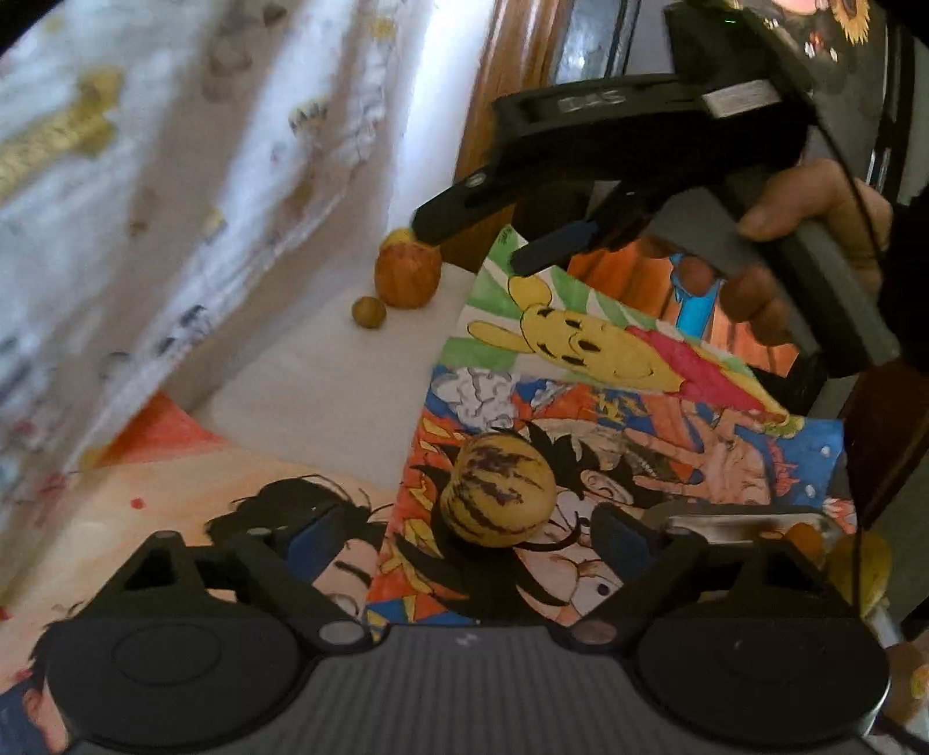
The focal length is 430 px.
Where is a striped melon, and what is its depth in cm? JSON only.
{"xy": [498, 496], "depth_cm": 17.2}
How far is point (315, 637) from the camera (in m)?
0.057
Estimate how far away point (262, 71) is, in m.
0.150
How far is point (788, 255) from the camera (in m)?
0.137
